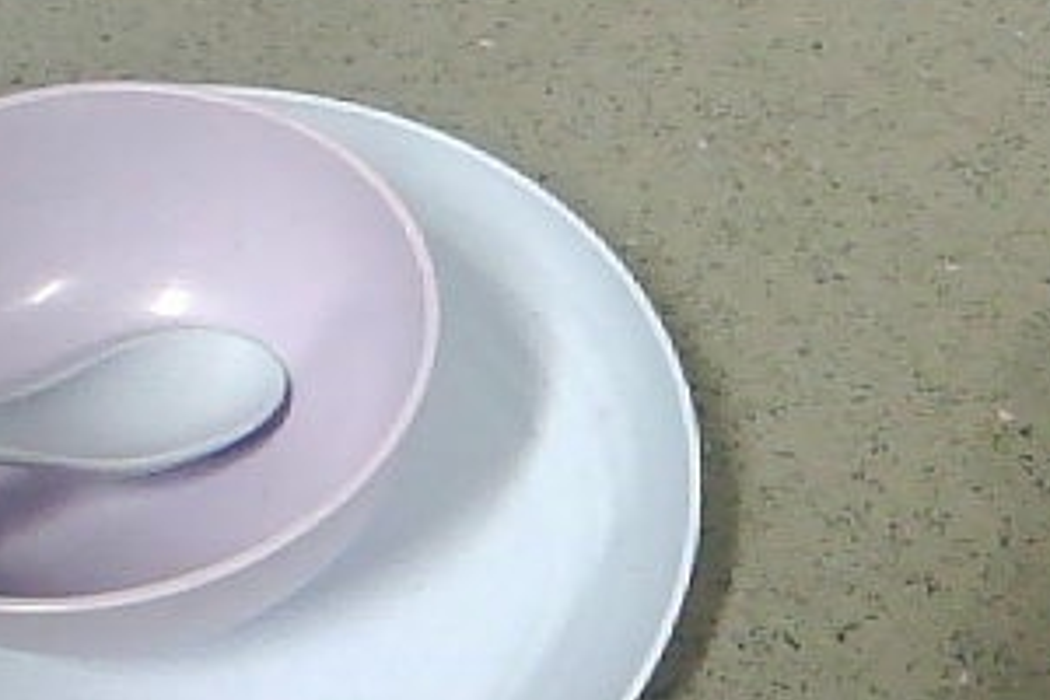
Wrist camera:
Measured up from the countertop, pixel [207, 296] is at 0.02 m.
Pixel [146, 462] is 0.02 m above the countertop.
